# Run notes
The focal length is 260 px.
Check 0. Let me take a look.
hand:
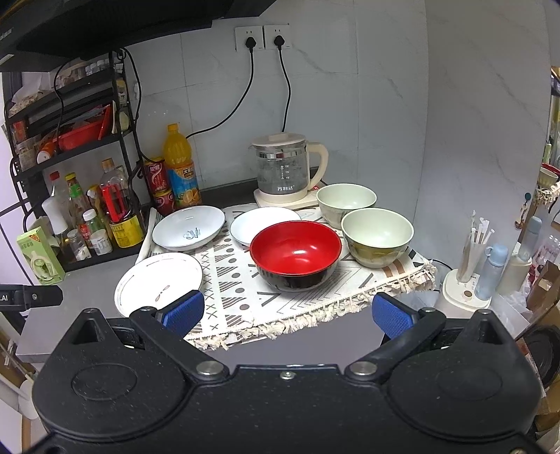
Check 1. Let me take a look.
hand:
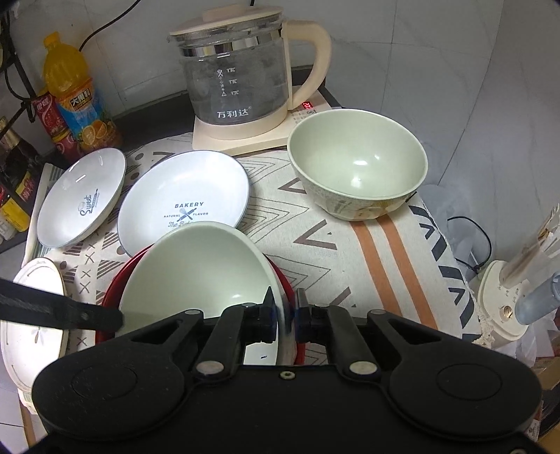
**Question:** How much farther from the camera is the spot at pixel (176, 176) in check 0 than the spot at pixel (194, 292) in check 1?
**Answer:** 47.8cm.

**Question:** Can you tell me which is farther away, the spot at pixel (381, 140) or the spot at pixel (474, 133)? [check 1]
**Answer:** The spot at pixel (474, 133).

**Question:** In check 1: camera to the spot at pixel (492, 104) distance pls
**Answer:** 53.2cm.

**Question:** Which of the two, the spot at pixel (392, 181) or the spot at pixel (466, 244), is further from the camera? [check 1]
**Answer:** The spot at pixel (466, 244).

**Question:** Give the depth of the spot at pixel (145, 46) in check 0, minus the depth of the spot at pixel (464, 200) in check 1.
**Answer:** -27.3cm.

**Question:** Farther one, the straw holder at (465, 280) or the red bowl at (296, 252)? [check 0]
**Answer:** The straw holder.

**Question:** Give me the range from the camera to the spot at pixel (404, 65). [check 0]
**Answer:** 79.5cm.

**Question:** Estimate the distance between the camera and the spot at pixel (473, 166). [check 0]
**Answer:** 79.8cm.

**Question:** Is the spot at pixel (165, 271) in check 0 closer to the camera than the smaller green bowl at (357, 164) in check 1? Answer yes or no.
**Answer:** No.

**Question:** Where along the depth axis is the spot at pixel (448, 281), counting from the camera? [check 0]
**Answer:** 76.4cm.

